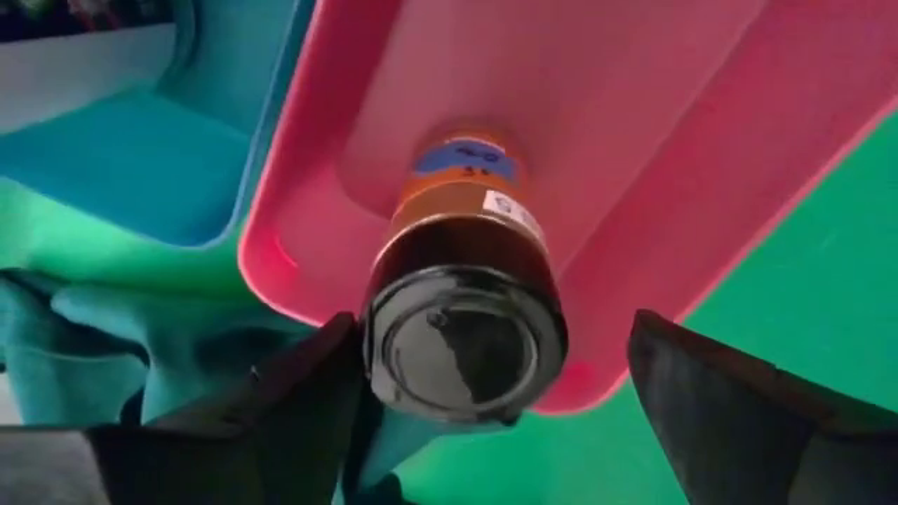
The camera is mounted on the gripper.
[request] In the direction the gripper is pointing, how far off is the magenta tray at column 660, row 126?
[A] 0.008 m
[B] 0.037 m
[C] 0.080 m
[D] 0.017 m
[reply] [C]
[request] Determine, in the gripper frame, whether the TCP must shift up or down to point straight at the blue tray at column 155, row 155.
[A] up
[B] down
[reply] [A]
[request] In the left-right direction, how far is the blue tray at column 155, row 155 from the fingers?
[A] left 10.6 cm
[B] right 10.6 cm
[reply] [A]
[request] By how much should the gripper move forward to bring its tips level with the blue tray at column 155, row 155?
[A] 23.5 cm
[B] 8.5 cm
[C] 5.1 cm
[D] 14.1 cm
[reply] [C]
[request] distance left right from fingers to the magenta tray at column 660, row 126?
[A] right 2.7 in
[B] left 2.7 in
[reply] [A]
